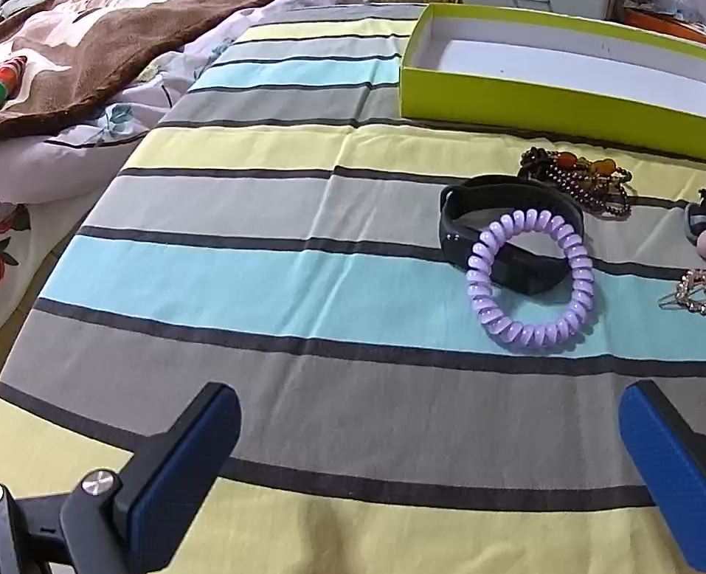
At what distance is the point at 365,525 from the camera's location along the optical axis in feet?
0.41

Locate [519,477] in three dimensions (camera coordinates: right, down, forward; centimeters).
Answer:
(5.1, 6.2, 13.0)

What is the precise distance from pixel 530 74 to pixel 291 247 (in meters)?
0.23

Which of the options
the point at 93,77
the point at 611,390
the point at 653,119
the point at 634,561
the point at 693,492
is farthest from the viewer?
the point at 93,77

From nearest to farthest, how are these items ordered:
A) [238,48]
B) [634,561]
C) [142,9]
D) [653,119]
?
[634,561] < [653,119] < [238,48] < [142,9]

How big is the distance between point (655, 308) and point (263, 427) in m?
0.16

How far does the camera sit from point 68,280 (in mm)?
207

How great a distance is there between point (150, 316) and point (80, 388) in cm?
4.6

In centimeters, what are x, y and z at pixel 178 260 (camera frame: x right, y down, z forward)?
(-8.4, -1.1, 20.7)

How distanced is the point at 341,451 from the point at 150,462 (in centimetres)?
7.3

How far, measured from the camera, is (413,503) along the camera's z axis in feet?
0.42

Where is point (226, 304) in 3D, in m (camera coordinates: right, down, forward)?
(-0.054, 0.008, 0.188)

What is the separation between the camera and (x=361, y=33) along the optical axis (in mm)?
368

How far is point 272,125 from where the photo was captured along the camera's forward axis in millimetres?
273

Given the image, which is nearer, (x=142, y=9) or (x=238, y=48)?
(x=238, y=48)

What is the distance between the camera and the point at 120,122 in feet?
1.54

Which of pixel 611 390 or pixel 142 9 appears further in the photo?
pixel 142 9

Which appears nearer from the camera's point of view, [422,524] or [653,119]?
[422,524]

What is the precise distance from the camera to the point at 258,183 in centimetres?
23.8

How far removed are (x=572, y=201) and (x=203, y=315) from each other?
0.581 ft

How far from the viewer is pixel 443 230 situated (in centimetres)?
18.7

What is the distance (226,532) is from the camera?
128 millimetres

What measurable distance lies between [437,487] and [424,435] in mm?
19
